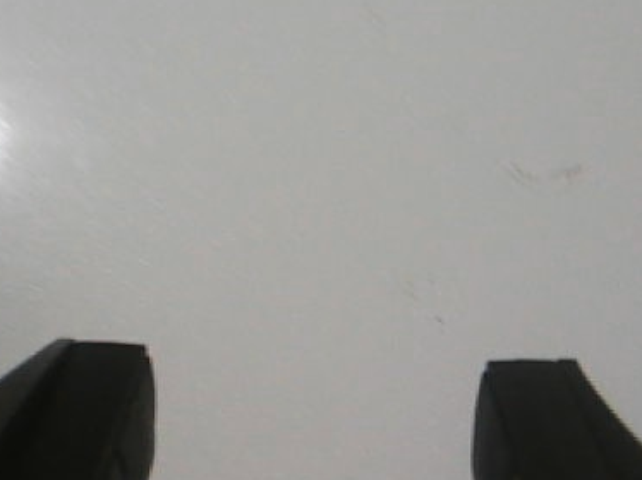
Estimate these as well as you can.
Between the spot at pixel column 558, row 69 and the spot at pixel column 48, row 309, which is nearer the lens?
the spot at pixel column 48, row 309

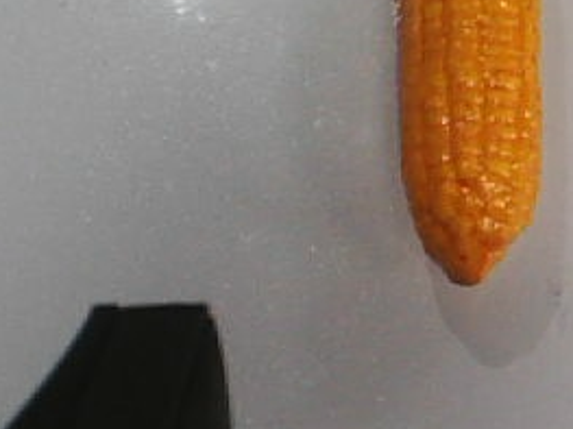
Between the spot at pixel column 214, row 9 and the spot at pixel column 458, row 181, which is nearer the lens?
the spot at pixel column 458, row 181

